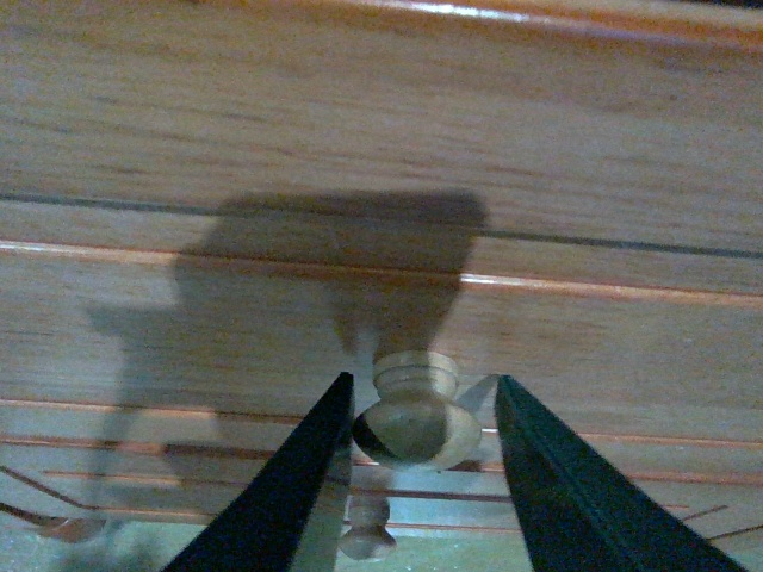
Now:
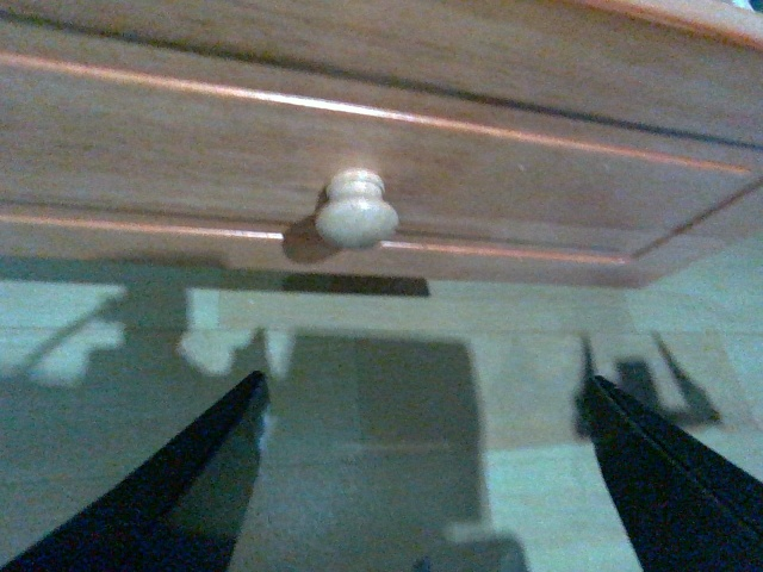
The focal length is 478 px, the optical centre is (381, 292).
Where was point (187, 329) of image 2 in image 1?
out of view
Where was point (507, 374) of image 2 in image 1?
out of view
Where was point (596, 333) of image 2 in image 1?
out of view
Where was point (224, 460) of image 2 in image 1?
on the gripper
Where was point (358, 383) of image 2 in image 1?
out of view
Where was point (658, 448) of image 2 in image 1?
on the gripper
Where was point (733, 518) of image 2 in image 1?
on the gripper
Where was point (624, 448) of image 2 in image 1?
on the gripper
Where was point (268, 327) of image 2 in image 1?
out of view
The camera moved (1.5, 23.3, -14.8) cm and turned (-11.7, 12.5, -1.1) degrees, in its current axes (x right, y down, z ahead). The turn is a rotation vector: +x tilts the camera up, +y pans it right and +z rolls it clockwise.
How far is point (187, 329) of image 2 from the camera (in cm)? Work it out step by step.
In image 1: out of view, so can't triangulate
Depth ≈ 43.6 cm
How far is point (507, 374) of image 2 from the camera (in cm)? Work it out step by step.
In image 1: out of view, so can't triangulate
Depth ≈ 50.6 cm
